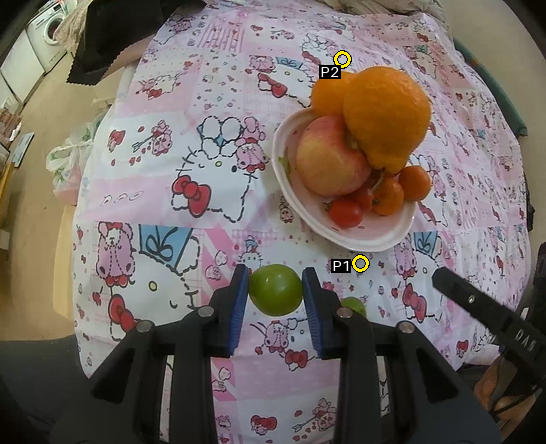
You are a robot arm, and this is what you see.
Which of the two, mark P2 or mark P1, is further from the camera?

mark P2

